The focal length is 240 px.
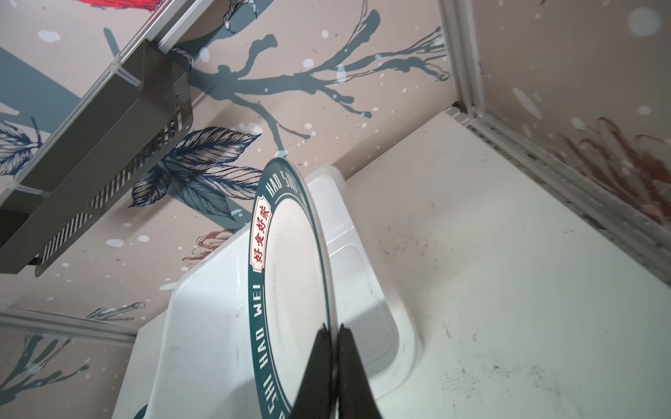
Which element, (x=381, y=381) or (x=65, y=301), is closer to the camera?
(x=381, y=381)

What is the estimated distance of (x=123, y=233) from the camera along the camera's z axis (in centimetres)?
56.5

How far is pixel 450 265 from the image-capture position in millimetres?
361

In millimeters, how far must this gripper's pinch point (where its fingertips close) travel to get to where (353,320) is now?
333

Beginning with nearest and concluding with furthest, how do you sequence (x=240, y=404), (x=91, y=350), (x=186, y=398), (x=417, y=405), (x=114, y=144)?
1. (x=114, y=144)
2. (x=417, y=405)
3. (x=186, y=398)
4. (x=240, y=404)
5. (x=91, y=350)

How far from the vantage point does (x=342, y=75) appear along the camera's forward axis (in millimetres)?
453

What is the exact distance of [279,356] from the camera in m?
0.19

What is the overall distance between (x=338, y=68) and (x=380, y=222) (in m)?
0.29

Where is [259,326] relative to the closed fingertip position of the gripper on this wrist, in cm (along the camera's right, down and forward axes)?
(-6.6, 5.1, 11.7)

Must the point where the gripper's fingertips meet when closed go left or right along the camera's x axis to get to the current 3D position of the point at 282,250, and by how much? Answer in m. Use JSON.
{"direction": "left", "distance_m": 0.043}

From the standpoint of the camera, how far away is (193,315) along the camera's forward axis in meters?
0.47

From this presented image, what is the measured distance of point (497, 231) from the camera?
1.151 feet

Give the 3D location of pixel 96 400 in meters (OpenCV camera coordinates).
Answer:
(-0.681, 0.521, 0.670)

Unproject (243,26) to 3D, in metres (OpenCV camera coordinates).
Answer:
(-0.145, -0.267, 0.372)

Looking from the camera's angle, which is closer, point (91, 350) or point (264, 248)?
point (264, 248)

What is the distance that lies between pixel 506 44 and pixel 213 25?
448mm

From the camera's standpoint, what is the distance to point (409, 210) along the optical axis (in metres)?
0.45

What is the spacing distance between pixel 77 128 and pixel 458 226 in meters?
0.61

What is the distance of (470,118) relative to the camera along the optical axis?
0.50 meters

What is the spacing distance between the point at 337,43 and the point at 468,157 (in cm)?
30.6

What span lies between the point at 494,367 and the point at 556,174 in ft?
0.96

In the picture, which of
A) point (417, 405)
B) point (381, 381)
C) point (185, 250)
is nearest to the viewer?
point (381, 381)

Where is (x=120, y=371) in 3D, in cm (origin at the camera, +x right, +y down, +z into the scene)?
(-67.8, 49.1, 74.2)

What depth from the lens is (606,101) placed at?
26.2 cm

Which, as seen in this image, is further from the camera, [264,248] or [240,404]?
[240,404]

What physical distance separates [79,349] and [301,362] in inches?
37.11

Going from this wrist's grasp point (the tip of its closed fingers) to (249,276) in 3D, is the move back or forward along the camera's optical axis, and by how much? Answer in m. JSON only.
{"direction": "forward", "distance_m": 0.135}
